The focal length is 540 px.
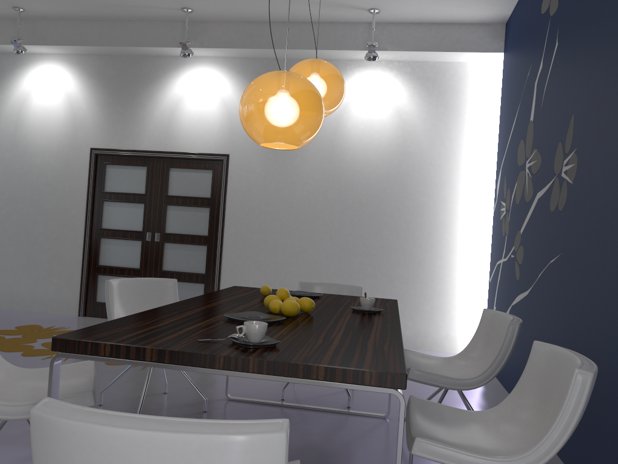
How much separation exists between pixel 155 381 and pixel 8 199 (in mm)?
4045

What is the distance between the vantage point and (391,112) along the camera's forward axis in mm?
6011

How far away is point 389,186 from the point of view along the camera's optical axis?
19.7 ft

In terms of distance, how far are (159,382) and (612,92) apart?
3461 millimetres

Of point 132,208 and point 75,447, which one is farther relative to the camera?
point 132,208

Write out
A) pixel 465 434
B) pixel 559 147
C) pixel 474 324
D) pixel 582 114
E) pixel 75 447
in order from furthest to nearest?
pixel 474 324 > pixel 559 147 > pixel 582 114 > pixel 465 434 > pixel 75 447

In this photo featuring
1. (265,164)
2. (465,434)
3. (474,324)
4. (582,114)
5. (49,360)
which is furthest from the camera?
(265,164)

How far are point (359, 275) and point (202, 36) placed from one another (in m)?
3.22

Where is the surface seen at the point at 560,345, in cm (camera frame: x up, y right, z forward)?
(-67, 149, 316)

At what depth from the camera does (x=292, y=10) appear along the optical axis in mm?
5583

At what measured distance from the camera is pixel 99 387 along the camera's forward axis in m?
3.77

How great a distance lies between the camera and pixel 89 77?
657 centimetres

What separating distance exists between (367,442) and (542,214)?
1966 mm

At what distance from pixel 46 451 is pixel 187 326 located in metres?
1.05

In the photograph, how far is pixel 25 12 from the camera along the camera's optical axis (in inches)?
242

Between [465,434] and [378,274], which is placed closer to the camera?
[465,434]

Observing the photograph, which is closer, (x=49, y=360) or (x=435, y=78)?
(x=49, y=360)

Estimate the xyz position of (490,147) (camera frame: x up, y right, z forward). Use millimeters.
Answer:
(926, 1980, 5843)

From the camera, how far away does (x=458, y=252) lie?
5.87 meters

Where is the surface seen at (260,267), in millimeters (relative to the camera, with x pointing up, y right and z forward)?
(-409, -563, 6199)

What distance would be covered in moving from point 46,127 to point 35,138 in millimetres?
192

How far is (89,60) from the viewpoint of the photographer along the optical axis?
657 cm

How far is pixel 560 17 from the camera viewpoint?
3617 millimetres
